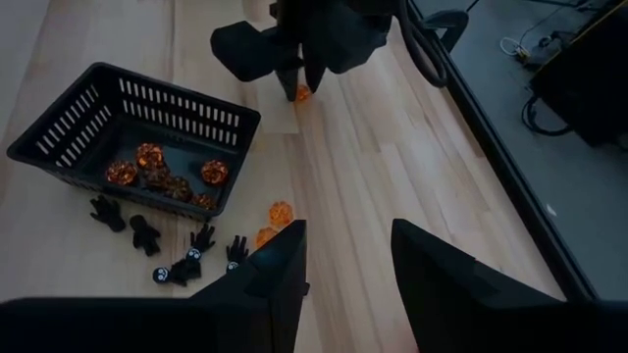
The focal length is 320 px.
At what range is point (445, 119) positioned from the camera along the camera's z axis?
0.446 meters

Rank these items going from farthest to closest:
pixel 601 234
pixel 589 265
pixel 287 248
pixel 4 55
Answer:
pixel 601 234, pixel 589 265, pixel 4 55, pixel 287 248

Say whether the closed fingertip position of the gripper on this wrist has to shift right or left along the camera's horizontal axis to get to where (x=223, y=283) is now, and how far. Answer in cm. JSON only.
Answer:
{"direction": "left", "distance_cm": 2.9}

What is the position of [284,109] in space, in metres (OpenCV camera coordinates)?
(-0.040, -0.083, 0.380)

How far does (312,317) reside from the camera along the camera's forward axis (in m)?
0.262

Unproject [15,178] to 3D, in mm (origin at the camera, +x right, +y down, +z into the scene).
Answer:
(-250, 0, 261)

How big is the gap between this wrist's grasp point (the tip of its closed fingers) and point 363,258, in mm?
203

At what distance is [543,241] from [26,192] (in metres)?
0.508

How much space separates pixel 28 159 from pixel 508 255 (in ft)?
1.450

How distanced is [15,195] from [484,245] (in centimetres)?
43.9

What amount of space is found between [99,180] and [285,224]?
15.3 centimetres

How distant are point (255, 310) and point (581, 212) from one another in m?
2.087

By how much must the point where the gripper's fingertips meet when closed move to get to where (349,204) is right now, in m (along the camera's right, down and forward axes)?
(0.023, 0.008, 0.221)

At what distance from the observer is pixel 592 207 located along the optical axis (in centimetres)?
166.5

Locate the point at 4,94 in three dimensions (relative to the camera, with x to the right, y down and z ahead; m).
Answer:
(-0.297, -0.080, 0.299)

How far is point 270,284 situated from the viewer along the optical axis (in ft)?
0.205

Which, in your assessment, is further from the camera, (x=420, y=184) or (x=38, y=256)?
(x=420, y=184)

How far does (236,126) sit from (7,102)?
214 millimetres

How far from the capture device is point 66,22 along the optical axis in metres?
0.368

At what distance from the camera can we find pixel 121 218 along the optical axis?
26.3 centimetres

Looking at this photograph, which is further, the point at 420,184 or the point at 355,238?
the point at 420,184

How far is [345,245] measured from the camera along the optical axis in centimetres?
30.4

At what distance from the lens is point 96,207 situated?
259 millimetres

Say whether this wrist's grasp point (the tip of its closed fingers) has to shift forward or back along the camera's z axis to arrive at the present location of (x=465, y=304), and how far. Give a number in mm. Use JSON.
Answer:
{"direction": "back", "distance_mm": 48}

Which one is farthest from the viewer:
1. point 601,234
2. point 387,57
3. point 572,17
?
point 572,17

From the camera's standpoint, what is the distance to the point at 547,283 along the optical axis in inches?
13.33

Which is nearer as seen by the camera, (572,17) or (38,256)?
(38,256)
